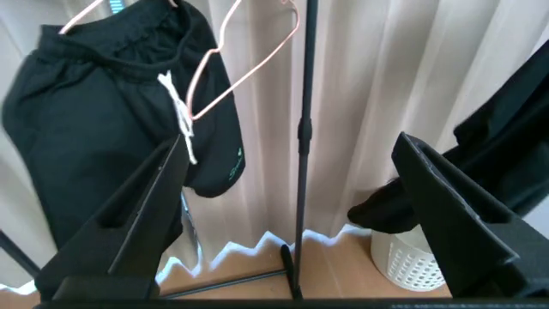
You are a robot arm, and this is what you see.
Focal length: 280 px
Tell me the distance from the viewpoint to pixel (322, 233). Say it as you would aloud.
One hundred thirty-four centimetres.
between pixel (31, 124) and pixel (250, 59) which is further from camera
Pixel (250, 59).
Which of these two is further from the camera: pixel (367, 160), pixel (490, 57)?
Pixel (367, 160).
which one is more distant pixel (368, 101) or pixel (245, 227)
Pixel (245, 227).
